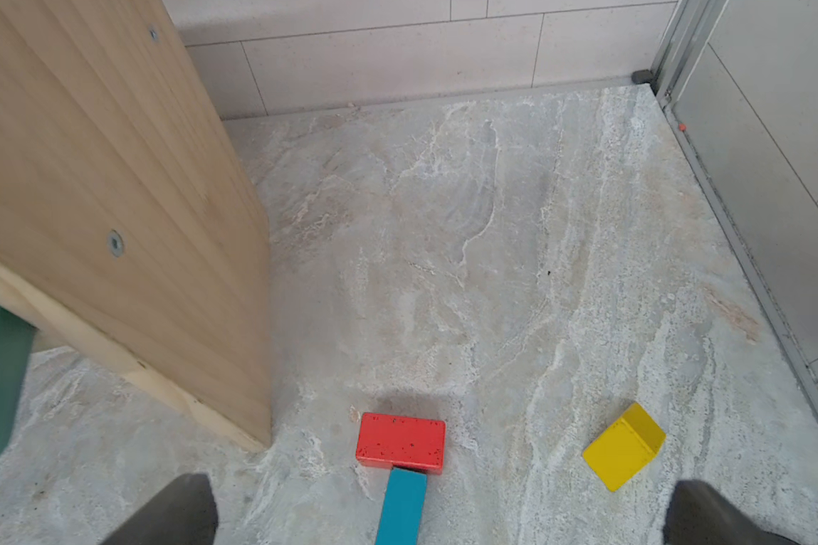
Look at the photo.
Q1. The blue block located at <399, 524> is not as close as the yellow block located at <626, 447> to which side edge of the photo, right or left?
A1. Right.

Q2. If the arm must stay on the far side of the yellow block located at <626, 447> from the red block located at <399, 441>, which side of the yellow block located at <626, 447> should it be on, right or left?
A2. Right.

